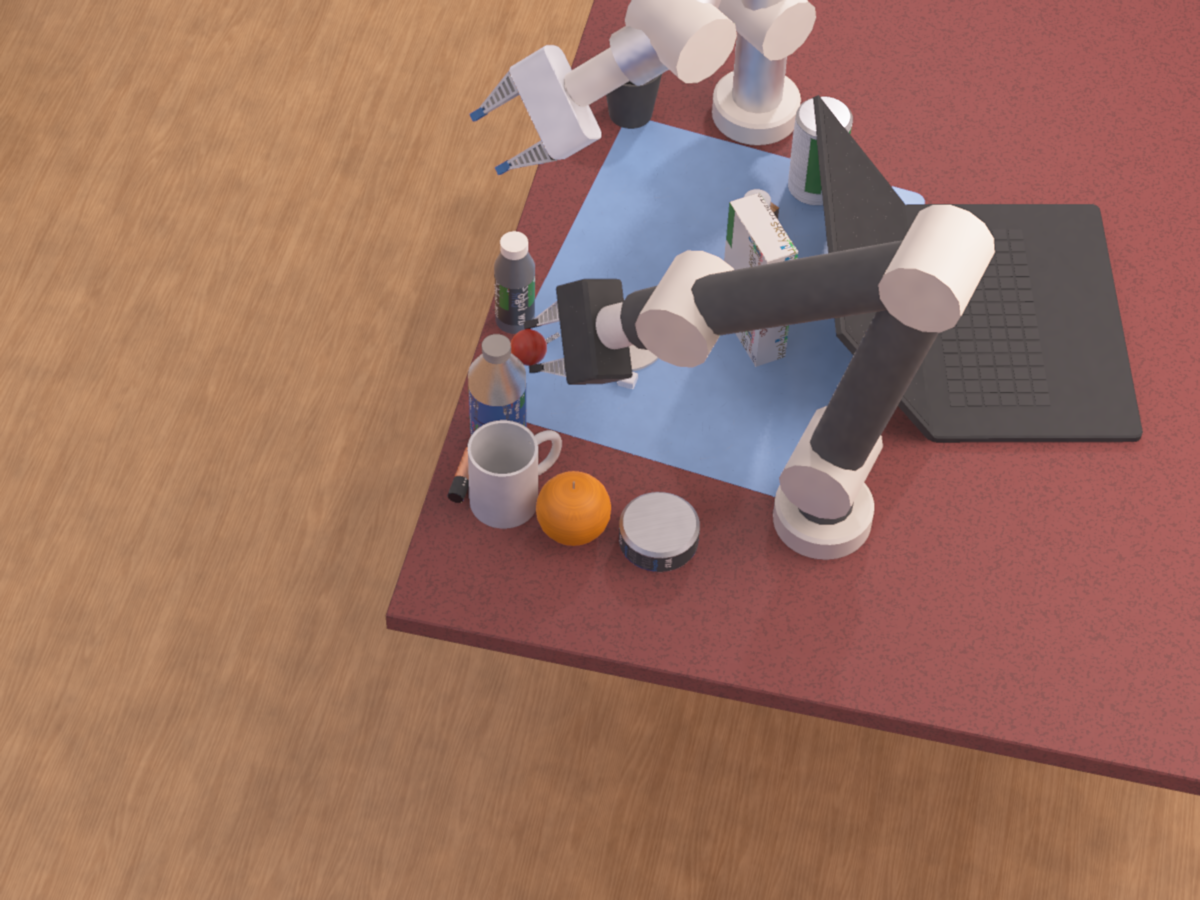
Query: How wide does the can @ [659, 532] measure (centimeters)?
Result: 8 cm
Query: Estimate depth: the can @ [659, 532]. I need it in centimeters.
Result: 257 cm
Query: What is the Euclidean distance between the can @ [659, 532] and the ball @ [529, 347] (centimeters)?
Result: 24 cm
